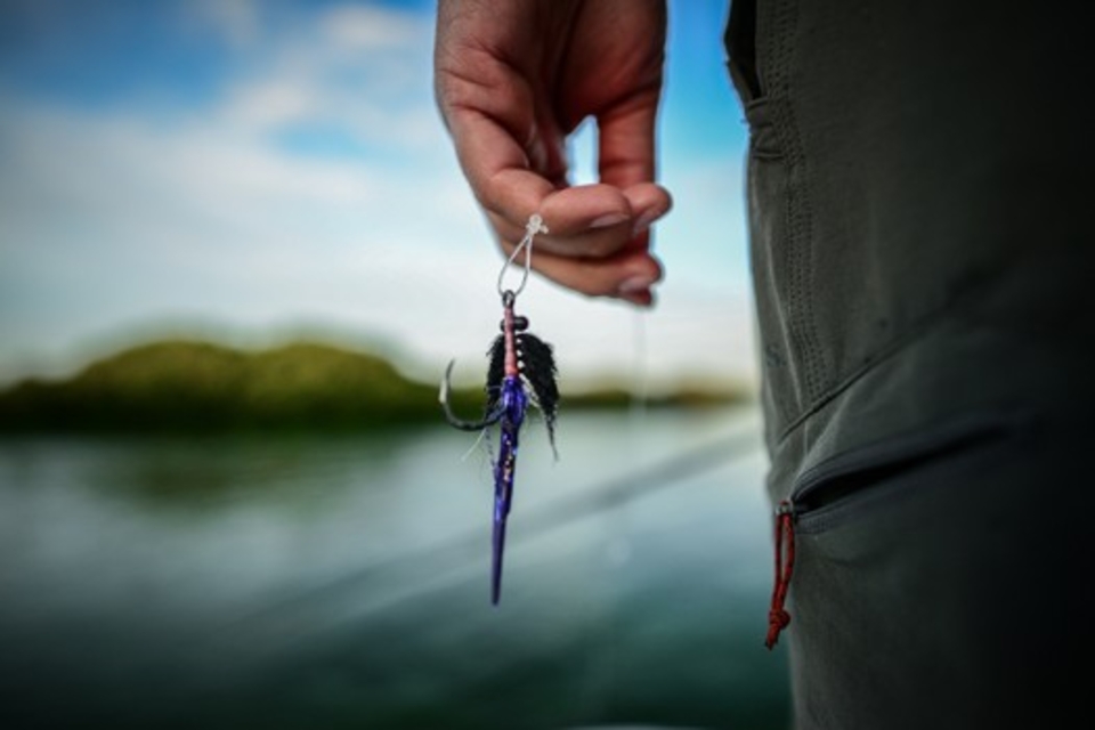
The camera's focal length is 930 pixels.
length (the fishing fly) - 129 mm
the fishing fly z-depth - 302 mm
distance camera to the zipper pull cord - 302 mm
